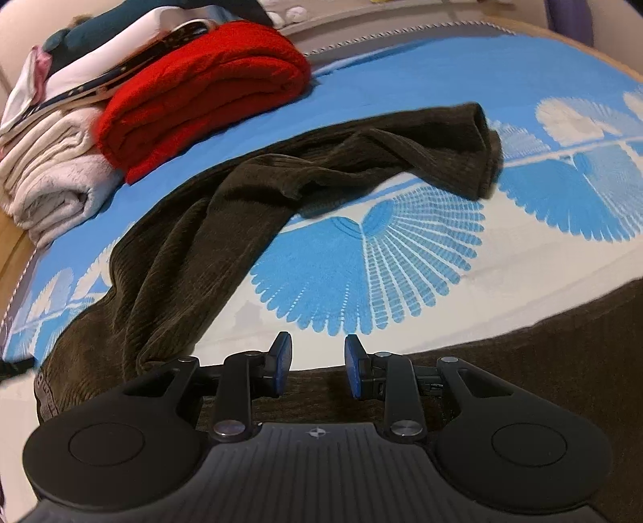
measured depth of the point at (x=437, y=178) ... 31.5 cm
measured depth of the point at (x=227, y=66) ... 52.7 cm
measured depth of the point at (x=460, y=180) ... 29.2 cm
measured depth of the point at (x=266, y=301) ... 30.7 cm
